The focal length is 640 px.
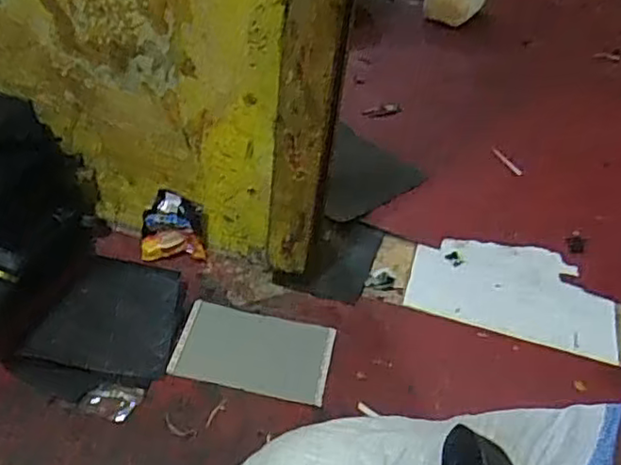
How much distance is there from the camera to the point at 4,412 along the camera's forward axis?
0.752m

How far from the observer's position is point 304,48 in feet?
2.390

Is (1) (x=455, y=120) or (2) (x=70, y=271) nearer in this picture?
(2) (x=70, y=271)

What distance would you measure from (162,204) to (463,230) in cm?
56.3

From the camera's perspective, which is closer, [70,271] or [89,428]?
[89,428]

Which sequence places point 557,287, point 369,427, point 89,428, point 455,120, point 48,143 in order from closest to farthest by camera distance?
1. point 369,427
2. point 89,428
3. point 48,143
4. point 557,287
5. point 455,120

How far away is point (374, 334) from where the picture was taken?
925mm

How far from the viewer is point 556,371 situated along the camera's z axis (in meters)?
0.943

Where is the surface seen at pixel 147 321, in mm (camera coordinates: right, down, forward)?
(-226, 123, 868)

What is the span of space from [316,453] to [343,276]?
0.475 meters

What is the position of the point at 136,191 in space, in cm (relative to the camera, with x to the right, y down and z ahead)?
(-27.8, -6.5, 99.8)

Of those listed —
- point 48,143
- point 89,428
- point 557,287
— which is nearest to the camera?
point 89,428

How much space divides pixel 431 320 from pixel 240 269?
0.987 feet

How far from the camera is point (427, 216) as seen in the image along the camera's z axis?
1.157 meters

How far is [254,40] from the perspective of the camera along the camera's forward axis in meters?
0.775

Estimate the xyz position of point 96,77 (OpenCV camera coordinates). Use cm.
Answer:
(-29.9, -21.7, 87.2)

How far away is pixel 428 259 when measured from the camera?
1075 millimetres

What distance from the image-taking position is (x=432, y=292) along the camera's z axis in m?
1.021

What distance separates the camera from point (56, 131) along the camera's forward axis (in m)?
0.954

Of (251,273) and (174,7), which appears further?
(251,273)

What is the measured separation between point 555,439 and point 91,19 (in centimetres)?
72.8

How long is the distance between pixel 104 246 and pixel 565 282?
2.481 ft

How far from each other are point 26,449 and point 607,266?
0.957m
